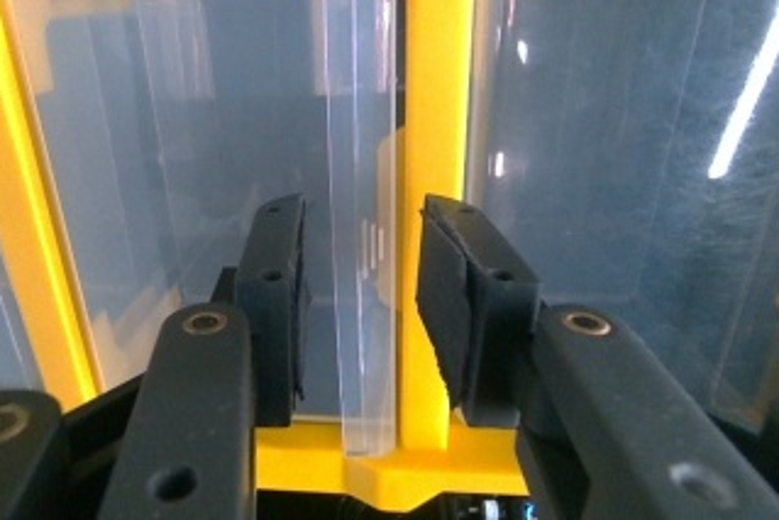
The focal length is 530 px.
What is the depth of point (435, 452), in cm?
13.5
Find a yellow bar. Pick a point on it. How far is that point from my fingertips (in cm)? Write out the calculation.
Where the fingertips would meet: at (363, 257), depth ≈ 11.2 cm
Yellow bar: at (431, 106), depth ≈ 10.3 cm
Forward = object depth - fingertip depth = 10.3 - 11.2 = -0.9 cm
Right of the fingertips ≈ 1.2 cm
Down from the fingertips ≈ -3.0 cm
Distance = √(forward² + right² + down²) = √((-0.9)² + 1.2² + (-3.0)²) = 3.4 cm
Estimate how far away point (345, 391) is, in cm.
12.9
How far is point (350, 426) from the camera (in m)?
0.132
